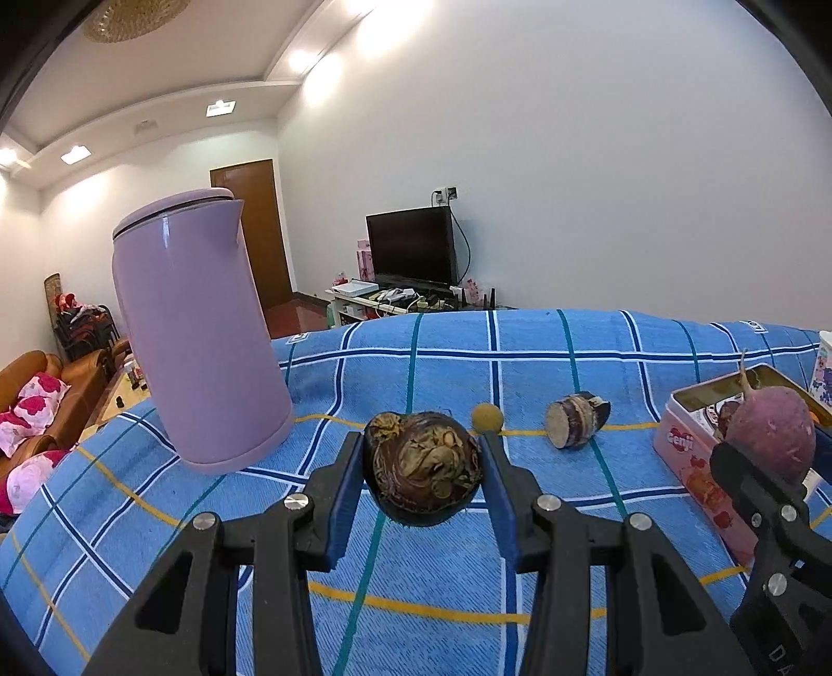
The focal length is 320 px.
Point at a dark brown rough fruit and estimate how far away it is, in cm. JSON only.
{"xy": [423, 470], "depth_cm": 9.5}
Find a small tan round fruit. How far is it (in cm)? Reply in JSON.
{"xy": [487, 416], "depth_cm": 25.0}
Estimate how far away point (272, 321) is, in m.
3.478
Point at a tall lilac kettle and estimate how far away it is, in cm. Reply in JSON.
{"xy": [200, 333], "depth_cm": 19.5}
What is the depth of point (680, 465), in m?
0.167
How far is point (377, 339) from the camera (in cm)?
33.0
